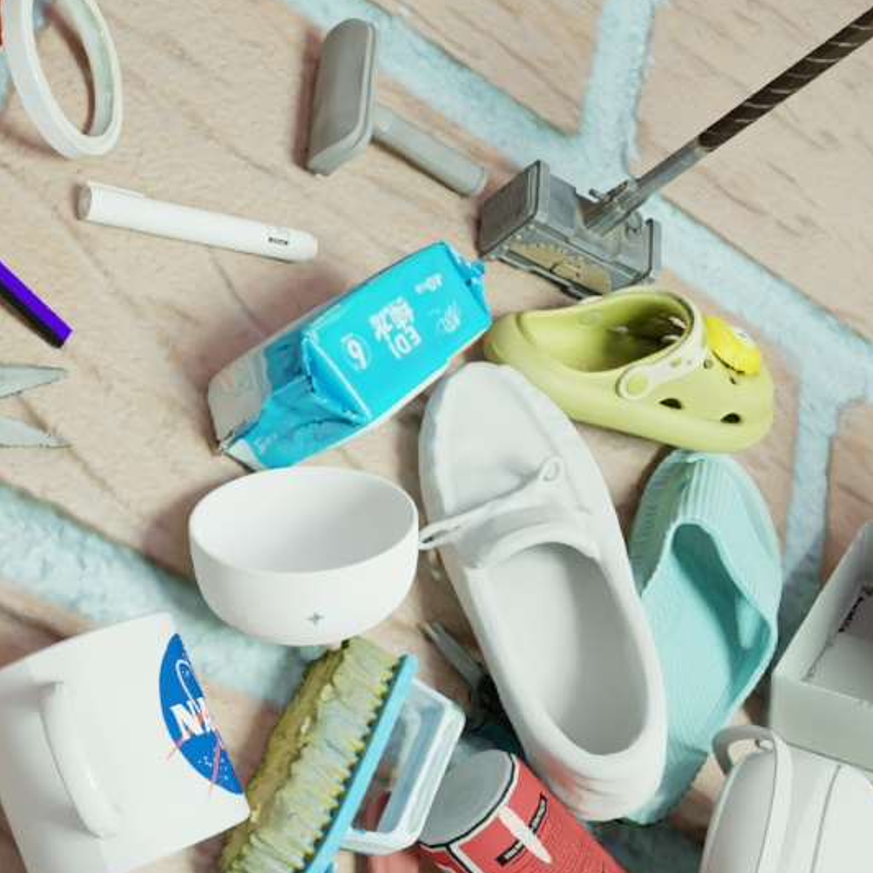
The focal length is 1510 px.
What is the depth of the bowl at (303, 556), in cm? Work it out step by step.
Opposite edges: (189, 555), (419, 555)
Physical span across the line of sight ≈ 10.6 cm
Apparent span = 419 - 189 = 230 px
Depth = focal length · physical span / apparent span = 1510 · 10.6 / 230 = 69.6 cm
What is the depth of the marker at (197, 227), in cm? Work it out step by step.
Opposite edges: (75, 198), (316, 255)
Physical span across the line of sight ≈ 12.7 cm
Apparent span = √((316 - 75)² + (255 - 198)²) = 248 px
Depth = focal length · physical span / apparent span = 1510 · 12.7 / 248 = 77.3 cm
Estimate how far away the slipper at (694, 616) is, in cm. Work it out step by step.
Opposite edges: (675, 450), (668, 814)
Physical span across the line of sight ≈ 20.0 cm
Apparent span = √((675 - 668)² + (814 - 450)²) = 364 px
Depth = focal length · physical span / apparent span = 1510 · 20.0 / 364 = 83.0 cm
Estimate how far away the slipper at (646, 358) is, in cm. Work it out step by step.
Opposite edges: (485, 333), (774, 408)
Physical span across the line of sight ≈ 17.0 cm
Apparent span = √((774 - 485)² + (408 - 333)²) = 299 px
Depth = focal length · physical span / apparent span = 1510 · 17.0 / 299 = 85.9 cm
